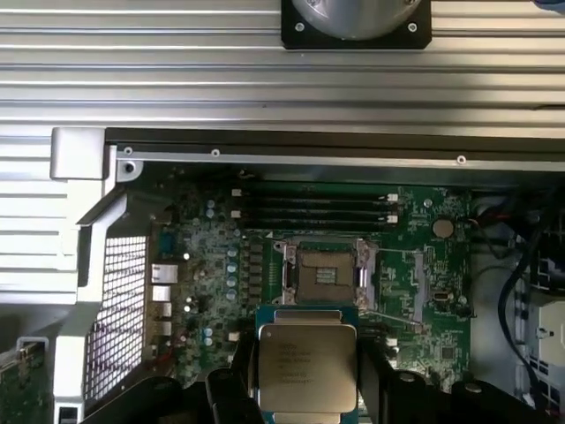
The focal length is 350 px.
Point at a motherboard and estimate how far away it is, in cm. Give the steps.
Location: (245, 243)
Edges: (152, 278), (470, 286)
Size in the image = √((470 - 152)² + (286 - 278)²) = 318 px
True size ≈ 30.5 cm
Depth = focal length × true size / size in the image = 350 × 30.5 / 318 = 33.6 cm
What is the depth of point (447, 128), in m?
0.370
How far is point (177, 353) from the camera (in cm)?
34.3
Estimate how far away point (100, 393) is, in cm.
21.6
